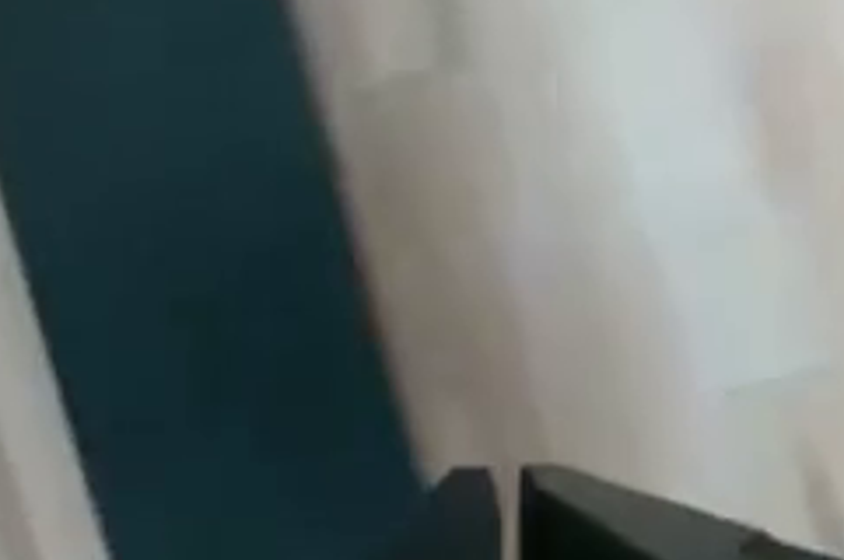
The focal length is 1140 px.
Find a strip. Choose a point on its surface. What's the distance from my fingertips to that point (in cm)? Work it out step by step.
Where the fingertips would meet: pixel (502, 508), depth ≈ 10.9 cm
Strip: pixel (110, 134), depth ≈ 21.4 cm
Ahead = object depth − fingertip depth = 21.4 − 10.9 = 10.5 cm
Right of the fingertips ≈ -6.4 cm
Down from the fingertips ≈ -5.3 cm
Straight-line distance = √(ahead² + right² + down²) = √(10.5² + (-6.4)² + (-5.3)²) = 13.4 cm
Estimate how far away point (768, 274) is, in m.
0.220
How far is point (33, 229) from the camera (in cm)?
21.5
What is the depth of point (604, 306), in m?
0.220
